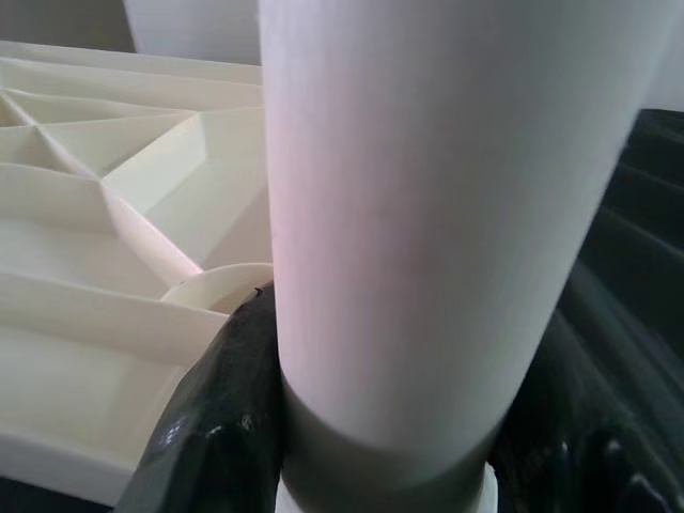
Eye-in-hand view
<question>How far is the spot at column 515, row 437 from me, looking through this camera? Tell me briefly.</question>
<answer>Maybe 2.3 in.</answer>
<question>How far is the spot at column 504, row 98 from me, looking through this camera? Tell me briefly.</question>
<answer>Maybe 1.8 in.</answer>
<question>How far is the spot at column 444, row 469 from me, looking through this camera? Tell me briefly.</question>
<answer>Maybe 2.4 in.</answer>
<question>How far is the spot at column 231, row 354 from me, looking through this camera? Tell me briefly.</question>
<answer>Maybe 2.5 in.</answer>
